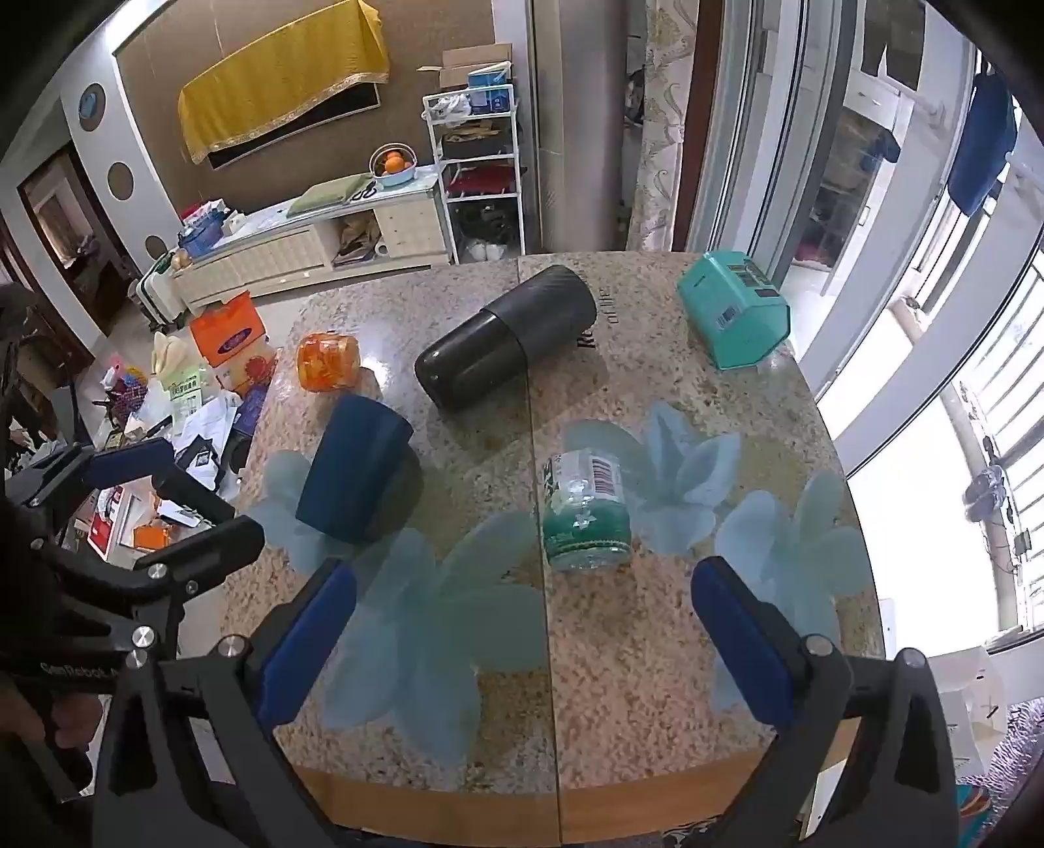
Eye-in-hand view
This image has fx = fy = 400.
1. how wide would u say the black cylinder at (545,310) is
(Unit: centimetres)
6.8
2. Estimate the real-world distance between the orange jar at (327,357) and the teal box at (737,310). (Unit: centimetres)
40.5
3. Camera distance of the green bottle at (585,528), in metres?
0.258
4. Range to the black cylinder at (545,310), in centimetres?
35.8
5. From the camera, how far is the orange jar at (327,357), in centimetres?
36.9
